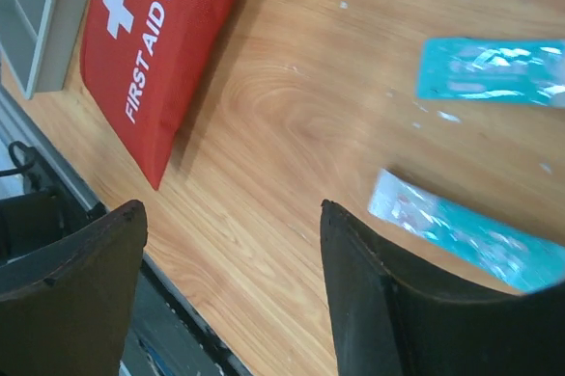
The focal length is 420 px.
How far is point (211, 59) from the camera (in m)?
0.259
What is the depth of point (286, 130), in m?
0.227
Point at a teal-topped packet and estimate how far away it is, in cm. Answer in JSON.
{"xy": [526, 259], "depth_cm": 15.2}
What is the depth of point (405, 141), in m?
0.181
